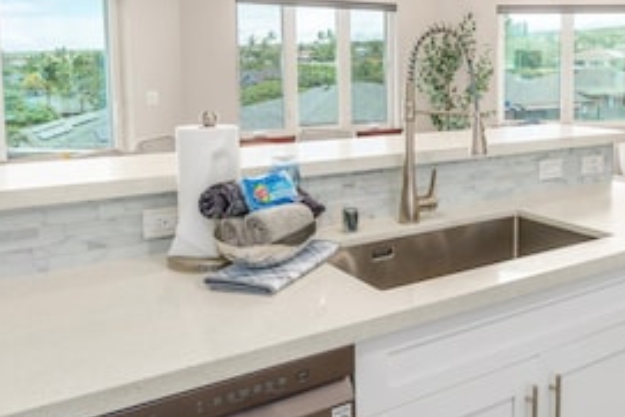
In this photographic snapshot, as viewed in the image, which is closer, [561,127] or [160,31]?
[561,127]

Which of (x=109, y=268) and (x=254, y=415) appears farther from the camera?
(x=109, y=268)

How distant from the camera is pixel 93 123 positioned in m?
5.12

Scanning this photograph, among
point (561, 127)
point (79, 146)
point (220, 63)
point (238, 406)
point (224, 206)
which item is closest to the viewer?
point (238, 406)

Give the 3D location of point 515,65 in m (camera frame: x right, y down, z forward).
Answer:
(2.24, -1.58, 6.54)

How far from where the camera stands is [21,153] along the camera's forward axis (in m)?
4.44

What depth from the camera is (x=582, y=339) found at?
145cm

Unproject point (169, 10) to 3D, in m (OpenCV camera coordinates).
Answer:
(-1.14, -1.69, 5.54)

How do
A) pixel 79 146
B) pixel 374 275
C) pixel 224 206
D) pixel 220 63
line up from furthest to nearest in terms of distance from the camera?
pixel 220 63 > pixel 79 146 > pixel 374 275 > pixel 224 206

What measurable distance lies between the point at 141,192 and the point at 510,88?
18.9 feet

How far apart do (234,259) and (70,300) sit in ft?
0.99

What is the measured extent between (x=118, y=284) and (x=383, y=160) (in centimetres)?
75

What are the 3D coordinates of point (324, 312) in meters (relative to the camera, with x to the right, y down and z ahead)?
(0.03, 0.19, 1.24)

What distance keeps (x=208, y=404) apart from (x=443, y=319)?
0.46 meters

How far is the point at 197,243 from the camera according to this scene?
1.54 metres

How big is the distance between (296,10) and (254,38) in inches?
19.8

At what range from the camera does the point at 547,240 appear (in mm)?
1861

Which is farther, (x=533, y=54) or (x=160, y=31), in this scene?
(x=533, y=54)

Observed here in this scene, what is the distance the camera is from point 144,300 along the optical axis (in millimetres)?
1380

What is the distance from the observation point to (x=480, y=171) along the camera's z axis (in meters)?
2.02

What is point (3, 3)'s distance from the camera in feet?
13.8

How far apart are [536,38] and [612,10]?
88 centimetres

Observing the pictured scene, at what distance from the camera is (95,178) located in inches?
62.7
